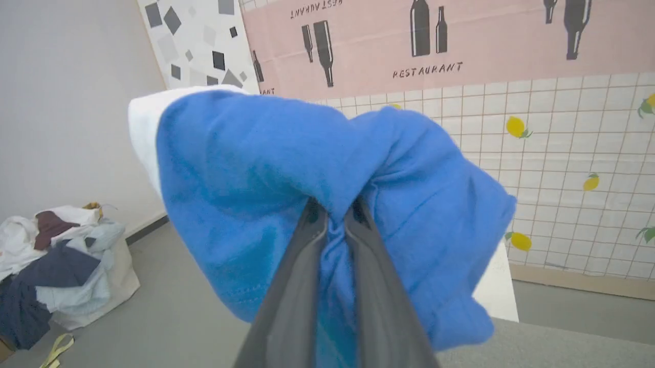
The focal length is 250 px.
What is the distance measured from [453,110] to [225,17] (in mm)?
775

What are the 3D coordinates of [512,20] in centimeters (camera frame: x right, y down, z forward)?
(41.6, -34.4, 53.5)

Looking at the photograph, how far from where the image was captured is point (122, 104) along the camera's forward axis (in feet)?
4.227

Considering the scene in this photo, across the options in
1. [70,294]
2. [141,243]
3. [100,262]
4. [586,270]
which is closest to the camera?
[586,270]

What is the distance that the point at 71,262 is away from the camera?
2.567 ft

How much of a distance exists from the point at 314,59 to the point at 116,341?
1176 mm

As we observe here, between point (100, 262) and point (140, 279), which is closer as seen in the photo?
point (100, 262)

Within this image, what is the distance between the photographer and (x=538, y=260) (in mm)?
718

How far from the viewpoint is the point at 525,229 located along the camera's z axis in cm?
70.0

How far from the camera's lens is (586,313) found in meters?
0.642

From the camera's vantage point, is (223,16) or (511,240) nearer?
(511,240)

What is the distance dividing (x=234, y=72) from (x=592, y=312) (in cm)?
134.1

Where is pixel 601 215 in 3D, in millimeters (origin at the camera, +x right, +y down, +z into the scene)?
(707, 108, 603)

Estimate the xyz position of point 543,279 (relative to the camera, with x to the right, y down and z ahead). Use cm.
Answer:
(66.7, 32.4, 73.2)

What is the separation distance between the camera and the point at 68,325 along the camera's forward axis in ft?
2.842

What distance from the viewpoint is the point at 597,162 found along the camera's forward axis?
56.6 cm

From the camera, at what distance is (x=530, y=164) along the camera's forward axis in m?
0.632

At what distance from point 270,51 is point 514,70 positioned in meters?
0.688

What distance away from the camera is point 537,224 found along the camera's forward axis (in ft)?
2.236

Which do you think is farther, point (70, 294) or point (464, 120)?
point (70, 294)

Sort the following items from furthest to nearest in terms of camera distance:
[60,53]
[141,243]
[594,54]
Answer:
1. [141,243]
2. [60,53]
3. [594,54]

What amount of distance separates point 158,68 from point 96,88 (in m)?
0.438

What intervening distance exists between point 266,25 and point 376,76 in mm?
390
